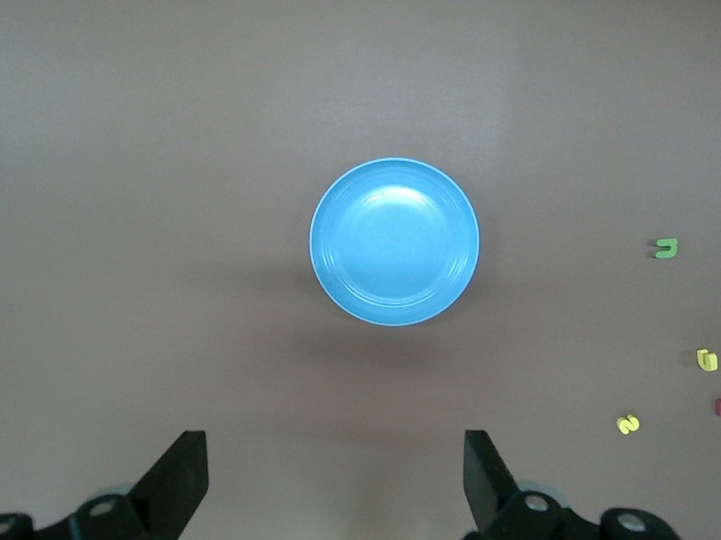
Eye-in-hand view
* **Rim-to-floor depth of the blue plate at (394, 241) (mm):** 17
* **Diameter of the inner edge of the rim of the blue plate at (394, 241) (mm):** 185
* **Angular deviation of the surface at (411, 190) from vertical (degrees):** 84
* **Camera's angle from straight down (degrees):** 11
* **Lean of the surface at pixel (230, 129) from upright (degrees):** 90
